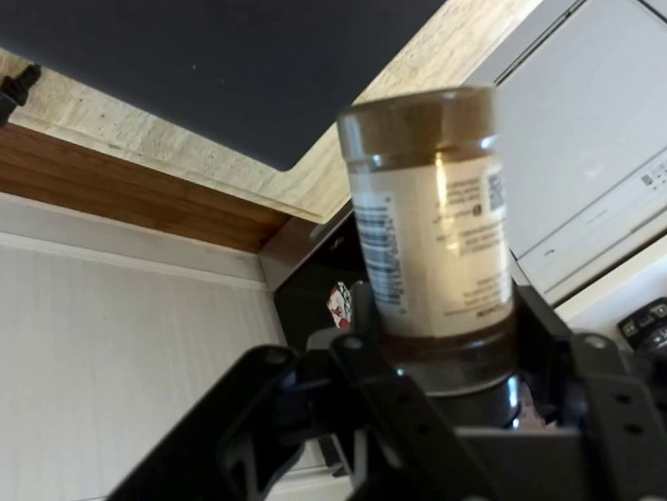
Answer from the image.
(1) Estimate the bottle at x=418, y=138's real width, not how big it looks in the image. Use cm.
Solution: 3.9 cm
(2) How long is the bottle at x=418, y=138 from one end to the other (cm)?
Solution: 7.9 cm
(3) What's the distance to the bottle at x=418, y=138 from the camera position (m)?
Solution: 0.124 m
